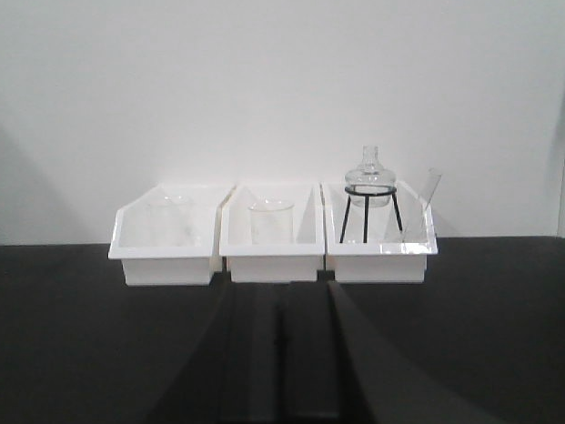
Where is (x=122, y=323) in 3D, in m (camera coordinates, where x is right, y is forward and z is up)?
(-0.201, 0.582, -0.141)

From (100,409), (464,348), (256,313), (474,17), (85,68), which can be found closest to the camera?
(256,313)

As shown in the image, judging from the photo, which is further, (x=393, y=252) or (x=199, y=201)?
(x=199, y=201)

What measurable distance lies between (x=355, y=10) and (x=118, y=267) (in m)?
0.60

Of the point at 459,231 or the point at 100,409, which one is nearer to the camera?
the point at 100,409

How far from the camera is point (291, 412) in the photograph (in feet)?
0.24

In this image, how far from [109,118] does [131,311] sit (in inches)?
15.82

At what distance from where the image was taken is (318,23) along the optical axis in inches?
30.77

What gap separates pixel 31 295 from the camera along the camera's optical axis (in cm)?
68.0

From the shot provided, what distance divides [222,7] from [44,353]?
1.971 feet

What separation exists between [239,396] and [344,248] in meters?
0.58

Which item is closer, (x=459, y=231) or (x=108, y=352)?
(x=108, y=352)

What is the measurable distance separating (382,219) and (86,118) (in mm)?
570

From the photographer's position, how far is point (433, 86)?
800mm

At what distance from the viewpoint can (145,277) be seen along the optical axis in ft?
2.27

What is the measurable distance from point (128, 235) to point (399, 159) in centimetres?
49.1

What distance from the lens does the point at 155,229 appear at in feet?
2.51

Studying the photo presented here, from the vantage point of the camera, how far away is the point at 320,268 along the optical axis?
2.333 feet

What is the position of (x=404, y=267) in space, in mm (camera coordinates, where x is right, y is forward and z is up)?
(175, 655, -79)

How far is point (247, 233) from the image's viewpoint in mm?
708

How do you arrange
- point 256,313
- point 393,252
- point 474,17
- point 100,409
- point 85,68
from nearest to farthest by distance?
point 256,313
point 100,409
point 393,252
point 474,17
point 85,68

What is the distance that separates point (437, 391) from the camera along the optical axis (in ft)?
0.24

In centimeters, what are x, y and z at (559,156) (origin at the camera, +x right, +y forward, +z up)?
(49.8, 82.1, 10.0)
